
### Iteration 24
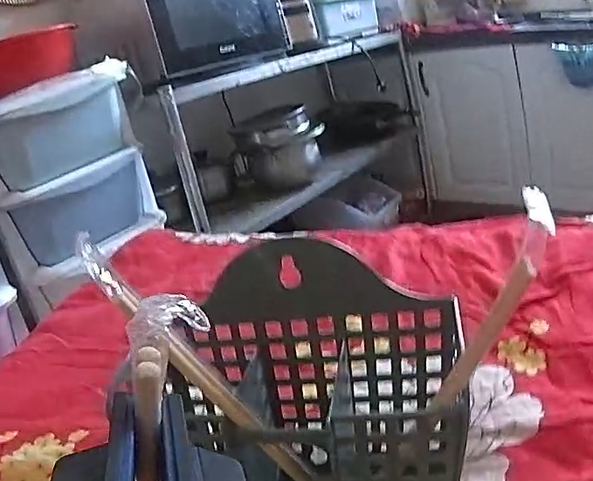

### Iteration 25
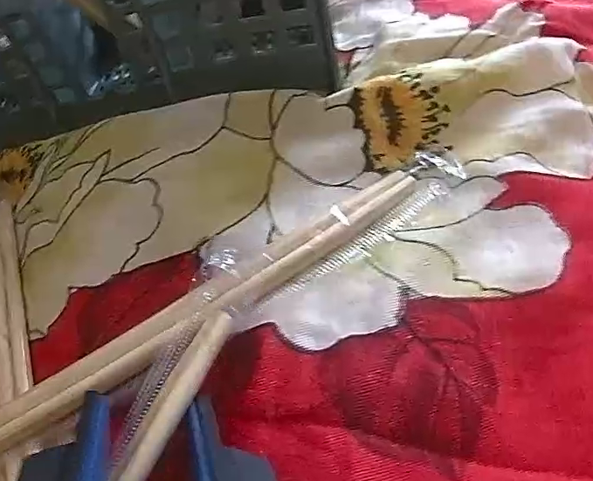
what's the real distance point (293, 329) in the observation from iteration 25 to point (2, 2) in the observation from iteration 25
0.5 ft.

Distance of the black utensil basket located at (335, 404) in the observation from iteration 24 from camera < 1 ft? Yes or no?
Yes.

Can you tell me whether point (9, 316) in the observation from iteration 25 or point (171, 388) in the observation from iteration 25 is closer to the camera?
Point (171, 388) in the observation from iteration 25.

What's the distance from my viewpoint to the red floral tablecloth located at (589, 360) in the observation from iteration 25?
0.4 ft.

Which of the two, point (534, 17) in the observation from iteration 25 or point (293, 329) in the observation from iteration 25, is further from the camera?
Point (534, 17) in the observation from iteration 25.

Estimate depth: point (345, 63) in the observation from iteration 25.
0.6 ft.

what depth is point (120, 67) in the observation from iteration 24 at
3.2 ft.

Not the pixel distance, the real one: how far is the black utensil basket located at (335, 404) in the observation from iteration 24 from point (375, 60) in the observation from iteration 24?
6.3 ft.

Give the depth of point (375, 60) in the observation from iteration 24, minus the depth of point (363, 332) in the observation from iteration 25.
6.1 ft.

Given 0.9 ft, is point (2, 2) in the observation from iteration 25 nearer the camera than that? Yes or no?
Yes.

